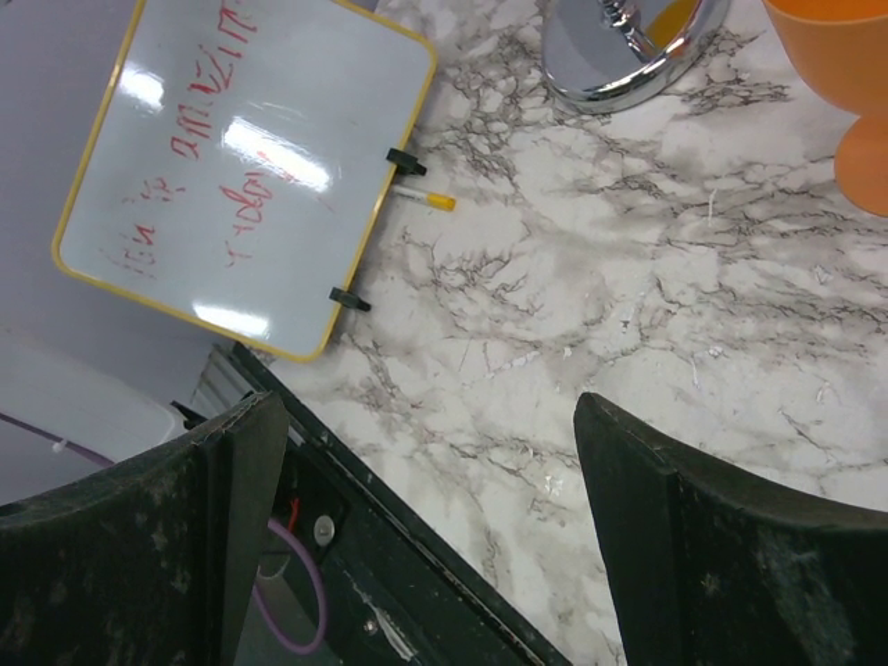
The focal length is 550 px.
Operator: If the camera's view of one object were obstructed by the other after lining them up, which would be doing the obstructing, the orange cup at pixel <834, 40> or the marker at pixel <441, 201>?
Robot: the orange cup
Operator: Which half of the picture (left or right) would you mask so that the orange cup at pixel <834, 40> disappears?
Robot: right
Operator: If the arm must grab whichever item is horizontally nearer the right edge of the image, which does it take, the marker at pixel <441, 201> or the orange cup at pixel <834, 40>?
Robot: the orange cup
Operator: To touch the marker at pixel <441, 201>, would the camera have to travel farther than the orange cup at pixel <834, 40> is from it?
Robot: yes
